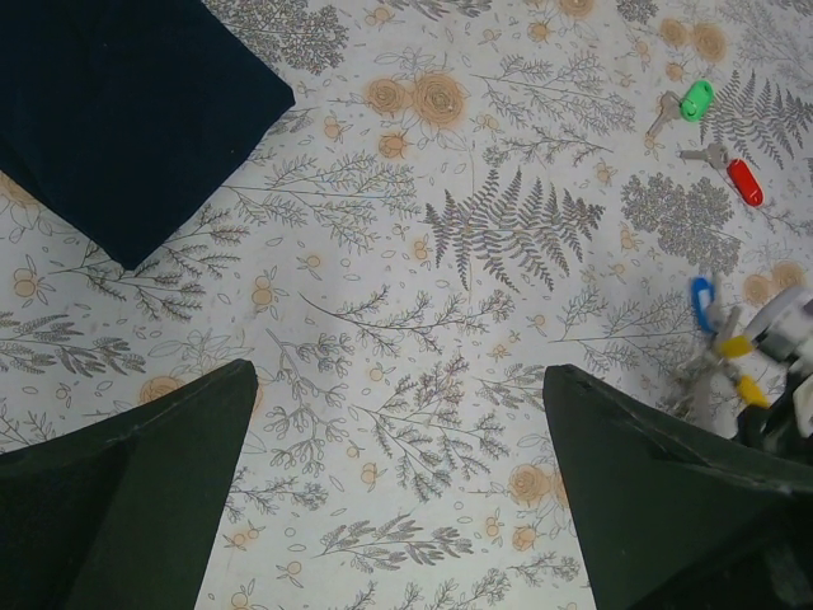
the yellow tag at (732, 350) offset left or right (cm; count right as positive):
+28
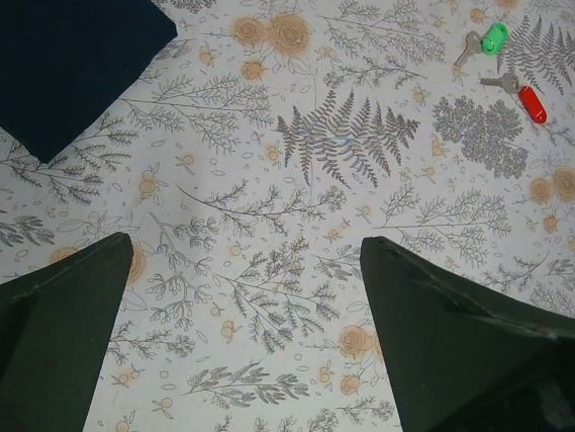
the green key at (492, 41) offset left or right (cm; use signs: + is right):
+28
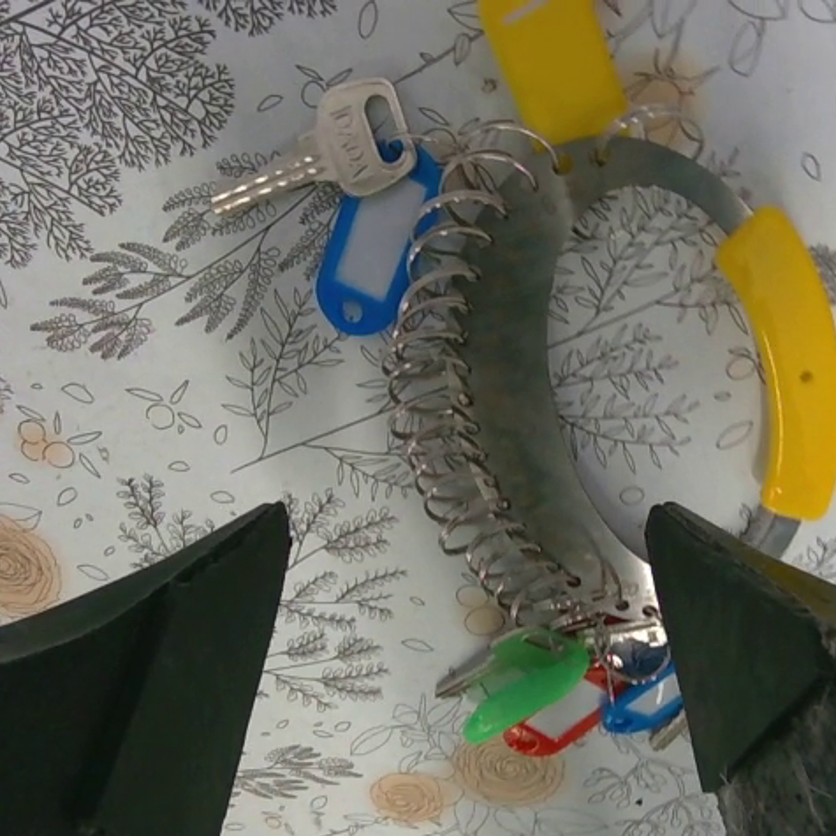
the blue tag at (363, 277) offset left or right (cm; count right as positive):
-3
